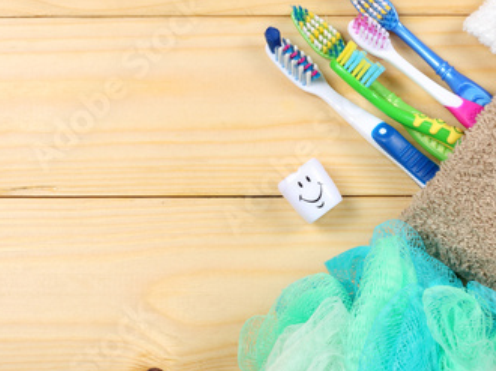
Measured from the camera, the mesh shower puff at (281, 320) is 0.454 m away.
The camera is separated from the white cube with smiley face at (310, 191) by 0.489 m.
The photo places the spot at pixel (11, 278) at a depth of 0.510 m.
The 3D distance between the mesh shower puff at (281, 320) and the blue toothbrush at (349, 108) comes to 0.129 m.
